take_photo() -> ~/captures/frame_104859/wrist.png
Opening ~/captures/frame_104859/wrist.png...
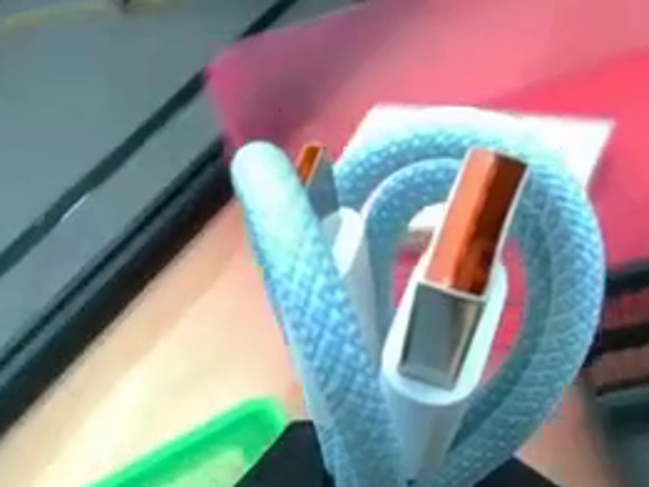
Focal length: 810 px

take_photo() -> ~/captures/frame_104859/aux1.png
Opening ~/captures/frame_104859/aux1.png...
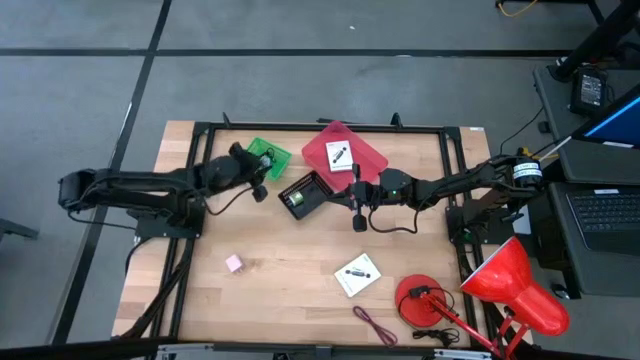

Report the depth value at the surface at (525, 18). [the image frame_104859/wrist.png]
426 mm
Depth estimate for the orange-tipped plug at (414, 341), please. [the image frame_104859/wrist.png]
76 mm
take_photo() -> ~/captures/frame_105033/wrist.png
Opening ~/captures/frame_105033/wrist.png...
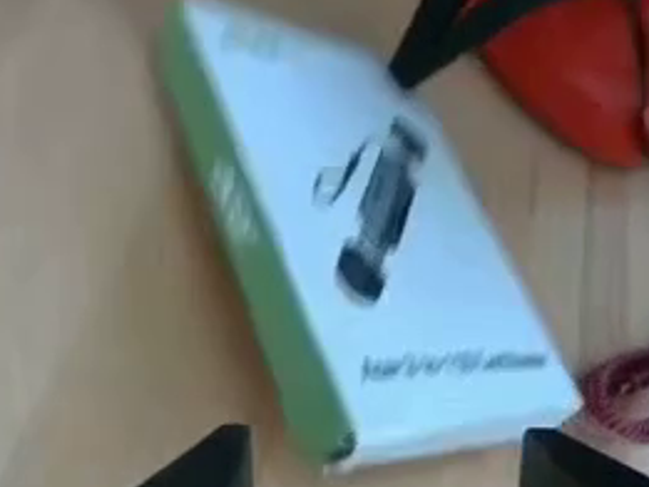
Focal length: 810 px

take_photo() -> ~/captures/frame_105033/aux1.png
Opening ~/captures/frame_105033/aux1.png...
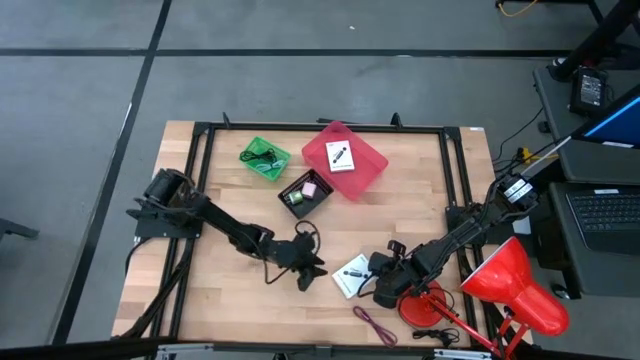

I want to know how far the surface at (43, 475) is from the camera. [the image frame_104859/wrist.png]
303 mm
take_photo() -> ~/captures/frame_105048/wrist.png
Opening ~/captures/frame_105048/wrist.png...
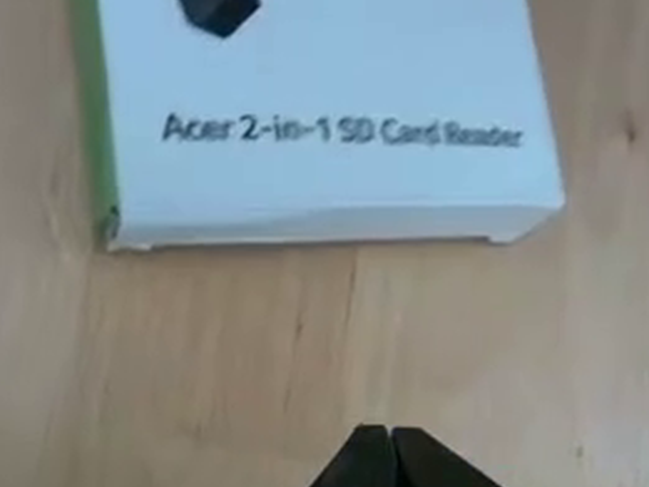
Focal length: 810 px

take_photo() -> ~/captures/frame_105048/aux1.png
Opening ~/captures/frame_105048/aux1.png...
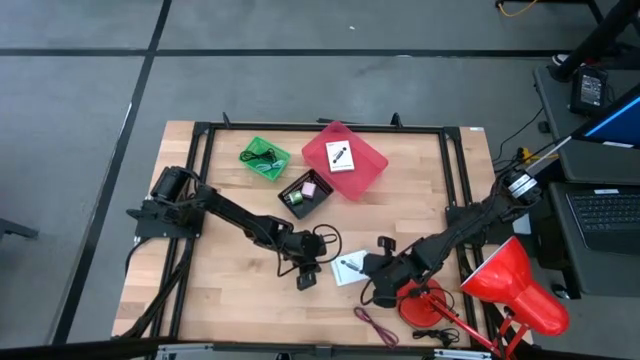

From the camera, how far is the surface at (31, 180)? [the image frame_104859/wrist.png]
2130 mm
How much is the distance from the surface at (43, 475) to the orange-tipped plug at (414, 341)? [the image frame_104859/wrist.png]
269 mm
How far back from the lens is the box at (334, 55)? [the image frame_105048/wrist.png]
148 mm
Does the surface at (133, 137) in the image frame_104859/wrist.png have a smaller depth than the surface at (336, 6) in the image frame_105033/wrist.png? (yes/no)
no
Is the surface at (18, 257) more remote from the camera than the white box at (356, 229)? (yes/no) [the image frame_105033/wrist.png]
no
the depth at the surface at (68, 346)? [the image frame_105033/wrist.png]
154 mm
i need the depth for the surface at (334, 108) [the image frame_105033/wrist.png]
217 mm
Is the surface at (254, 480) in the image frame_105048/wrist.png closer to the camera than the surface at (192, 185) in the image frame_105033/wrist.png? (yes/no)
yes
